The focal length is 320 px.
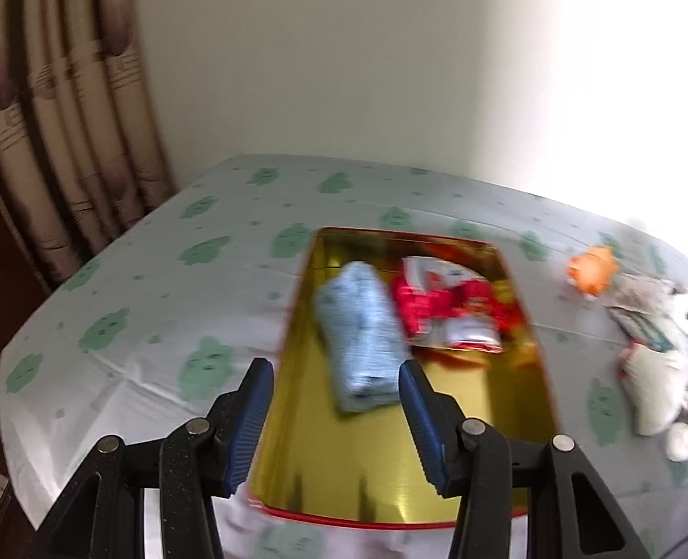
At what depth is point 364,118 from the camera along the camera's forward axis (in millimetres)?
476

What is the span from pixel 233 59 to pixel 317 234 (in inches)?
17.76

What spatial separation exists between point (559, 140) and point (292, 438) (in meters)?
0.530

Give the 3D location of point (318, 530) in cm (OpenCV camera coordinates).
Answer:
(-1.4, 14.8, 14.3)

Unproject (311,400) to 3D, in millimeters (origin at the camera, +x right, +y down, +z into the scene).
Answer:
(-22, 86, 211)

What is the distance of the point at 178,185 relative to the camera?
2.363ft

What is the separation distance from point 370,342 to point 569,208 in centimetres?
45.7

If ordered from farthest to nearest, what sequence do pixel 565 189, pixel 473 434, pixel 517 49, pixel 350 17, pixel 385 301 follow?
pixel 565 189, pixel 350 17, pixel 517 49, pixel 385 301, pixel 473 434

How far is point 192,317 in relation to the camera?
0.880ft

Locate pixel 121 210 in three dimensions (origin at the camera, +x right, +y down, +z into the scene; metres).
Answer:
(-0.532, -0.167, 0.609)

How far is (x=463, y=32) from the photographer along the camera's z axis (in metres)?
0.328

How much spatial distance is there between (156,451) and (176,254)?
326mm

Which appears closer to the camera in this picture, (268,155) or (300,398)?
(300,398)

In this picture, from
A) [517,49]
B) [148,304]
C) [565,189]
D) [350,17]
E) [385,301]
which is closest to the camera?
[385,301]

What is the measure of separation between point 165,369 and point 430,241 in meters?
0.258

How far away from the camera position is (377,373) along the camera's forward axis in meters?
0.194

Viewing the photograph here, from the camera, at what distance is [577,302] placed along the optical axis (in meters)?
0.287

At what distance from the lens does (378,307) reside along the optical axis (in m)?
0.233

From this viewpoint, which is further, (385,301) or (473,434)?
(385,301)

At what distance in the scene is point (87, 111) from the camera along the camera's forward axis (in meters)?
0.433

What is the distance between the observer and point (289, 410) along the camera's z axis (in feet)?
0.649

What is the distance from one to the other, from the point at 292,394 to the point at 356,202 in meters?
0.293

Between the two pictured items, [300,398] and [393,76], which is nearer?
[300,398]
